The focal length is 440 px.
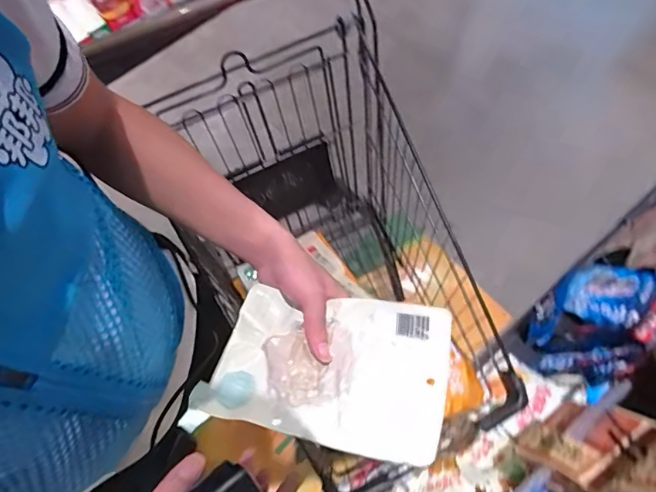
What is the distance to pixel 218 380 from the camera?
40.6 cm

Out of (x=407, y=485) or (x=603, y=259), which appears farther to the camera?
(x=603, y=259)

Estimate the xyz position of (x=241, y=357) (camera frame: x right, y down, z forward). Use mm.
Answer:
(-82, 106, 418)

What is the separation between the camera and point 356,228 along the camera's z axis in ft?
3.515

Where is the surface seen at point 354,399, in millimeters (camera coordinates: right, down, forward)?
(23, 134, 381)

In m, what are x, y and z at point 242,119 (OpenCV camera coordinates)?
(-0.141, -0.208, 0.722)

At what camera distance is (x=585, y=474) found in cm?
59.8

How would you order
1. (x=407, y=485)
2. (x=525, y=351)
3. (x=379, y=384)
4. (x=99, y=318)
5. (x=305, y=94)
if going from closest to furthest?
(x=99, y=318) < (x=379, y=384) < (x=305, y=94) < (x=407, y=485) < (x=525, y=351)

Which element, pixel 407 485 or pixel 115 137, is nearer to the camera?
pixel 115 137

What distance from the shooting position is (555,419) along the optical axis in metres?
0.726

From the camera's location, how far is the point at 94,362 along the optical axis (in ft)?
0.996

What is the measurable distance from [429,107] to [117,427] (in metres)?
1.700

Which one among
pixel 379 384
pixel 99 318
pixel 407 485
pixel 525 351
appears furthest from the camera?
pixel 525 351

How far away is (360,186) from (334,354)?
0.666 metres

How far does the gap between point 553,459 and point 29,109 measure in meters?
0.758

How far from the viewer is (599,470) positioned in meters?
0.590

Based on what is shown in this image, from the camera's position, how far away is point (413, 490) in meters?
1.001

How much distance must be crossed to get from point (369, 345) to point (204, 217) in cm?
20.7

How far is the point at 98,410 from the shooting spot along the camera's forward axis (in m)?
0.319

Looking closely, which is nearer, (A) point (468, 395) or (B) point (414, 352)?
(B) point (414, 352)

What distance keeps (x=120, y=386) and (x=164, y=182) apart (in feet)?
0.652

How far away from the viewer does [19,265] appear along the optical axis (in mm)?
239

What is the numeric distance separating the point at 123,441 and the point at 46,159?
0.256 metres
